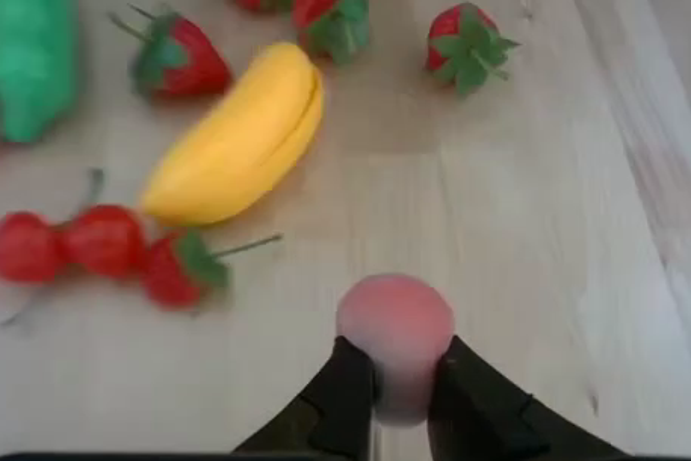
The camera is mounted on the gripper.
Q1. How much jaw opening does the yellow banana require?
[1] 3.4 centimetres
[2] 5.4 centimetres
A1. 1

Q2. Along the viewing direction, how far away is the yellow banana?
[1] 16.9 centimetres
[2] 26.0 centimetres
A2. 1

Q3. Give me the depth of the pink ball at [396, 322].
[1] 9.4 centimetres
[2] 18.7 centimetres
A3. 1

Q4. Need the yellow banana's length.
[1] 2.4 centimetres
[2] 15.2 centimetres
[3] 8.2 centimetres
[4] 4.4 centimetres
A4. 3

Q5. Give an estimate of the distance between the yellow banana at [226, 165] and the pink ball at [396, 322].
[1] 6.0 centimetres
[2] 10.2 centimetres
A5. 2

